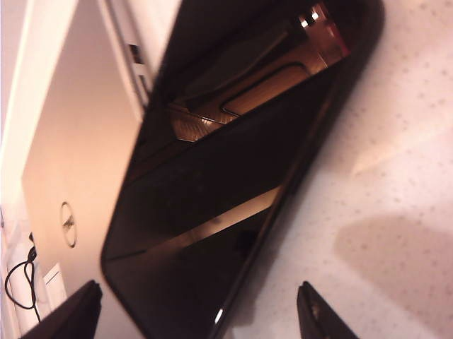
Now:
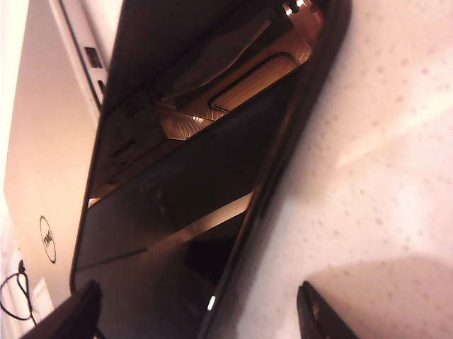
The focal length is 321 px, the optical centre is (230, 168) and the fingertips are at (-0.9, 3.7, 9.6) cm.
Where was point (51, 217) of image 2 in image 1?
[75, 202]
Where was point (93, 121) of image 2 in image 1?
[133, 112]
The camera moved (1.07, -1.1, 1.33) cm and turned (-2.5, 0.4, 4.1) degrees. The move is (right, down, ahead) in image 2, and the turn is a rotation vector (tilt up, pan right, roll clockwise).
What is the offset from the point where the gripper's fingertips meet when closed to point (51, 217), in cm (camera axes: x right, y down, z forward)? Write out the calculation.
In image 1: (75, 202)
Lens distortion: small
With the camera's turn undone = (75, 202) rotated by (2.5, -0.4, -4.1) degrees = (75, 199)
Disparity in x = 75 - 51 = 24 px
Pixels from centre = 75 - 230 = -155 px
Depth = (focal length × move right - pixels from centre × move ahead) / disparity = (321 × 1.07 - (-155) × 1.33) / 24 = (343.47 - (-206.15)) / 24 = 549.62 / 24 = 22.9 cm
Right of the camera = (x - centre x) × depth / focal length = (51 - 230) × 22.9 / 321 = -12.8 cm
Down from the camera = (y - centre y) × depth / focal length = (217 - 168) × 22.9 / 321 = 3.5 cm
Offset = (right, down, depth) - fingertips = (-12.8, 3.5, 22.9) - (-0.9, 3.7, 9.6) = (-11.9, -0.2, 13.3) cm
Between the fingers? no
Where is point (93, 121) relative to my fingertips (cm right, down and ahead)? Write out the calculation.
In image 1: (133, 112)
Lens distortion: small
With the camera's turn undone = (133, 112) rotated by (2.5, -0.4, -4.1) degrees = (125, 105)
Disparity in x = 125 - 93 = 32 px
Pixels from centre = 125 - 230 = -105 px
Depth = (focal length × move right - pixels from centre × move ahead) / disparity = (321 × 1.07 - (-105) × 1.33) / 32 = (343.47 - (-139.65)) / 32 = 483.12 / 32 = 15.1 cm
Right of the camera = (x - centre x) × depth / focal length = (93 - 230) × 15.1 / 321 = -6.4 cm
Down from the camera = (y - centre y) × depth / focal length = (121 - 168) × 15.1 / 321 = -2.2 cm
Offset = (right, down, depth) - fingertips = (-6.4, -2.2, 15.1) - (-0.9, 3.7, 9.6) = (-5.5, -5.9, 5.5) cm
Between the fingers? no
